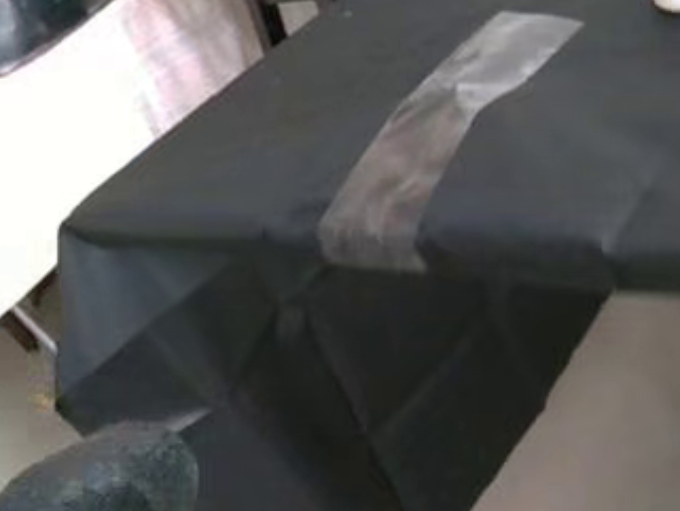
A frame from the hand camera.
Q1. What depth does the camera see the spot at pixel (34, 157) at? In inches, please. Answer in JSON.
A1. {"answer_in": 41.8}

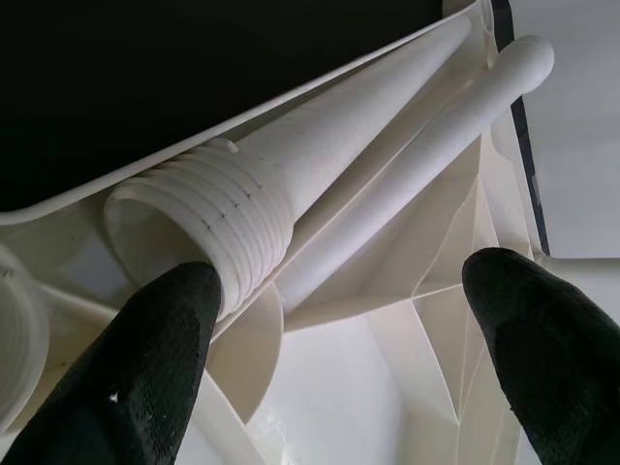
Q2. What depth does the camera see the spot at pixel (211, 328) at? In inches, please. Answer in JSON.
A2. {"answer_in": 3.5}

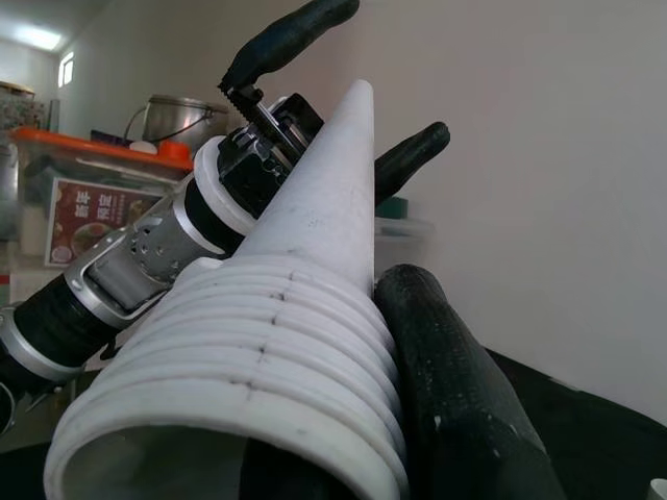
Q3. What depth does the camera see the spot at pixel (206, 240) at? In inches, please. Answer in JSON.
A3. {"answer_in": 9.7}

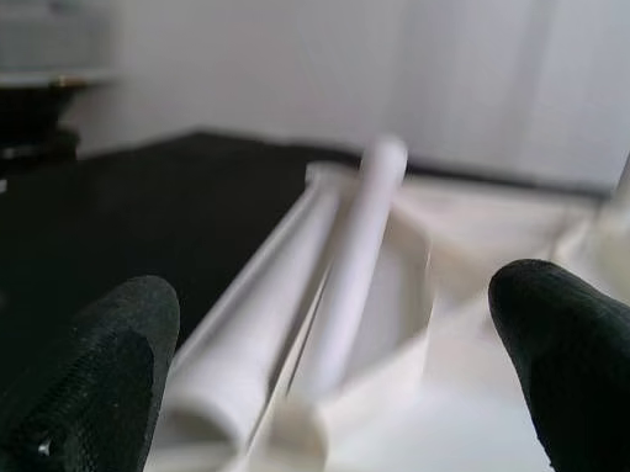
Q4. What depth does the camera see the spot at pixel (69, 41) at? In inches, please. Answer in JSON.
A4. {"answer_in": 34.1}

